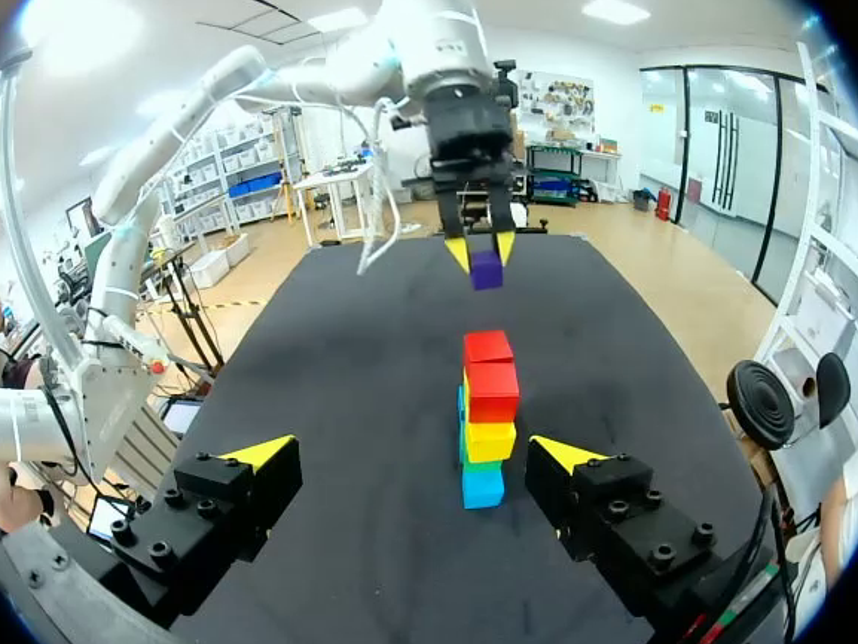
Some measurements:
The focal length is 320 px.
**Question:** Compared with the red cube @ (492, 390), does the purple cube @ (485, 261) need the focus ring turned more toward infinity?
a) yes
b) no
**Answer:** a

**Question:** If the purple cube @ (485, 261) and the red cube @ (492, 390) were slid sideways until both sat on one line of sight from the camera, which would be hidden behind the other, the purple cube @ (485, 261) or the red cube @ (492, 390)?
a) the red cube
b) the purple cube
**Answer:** b

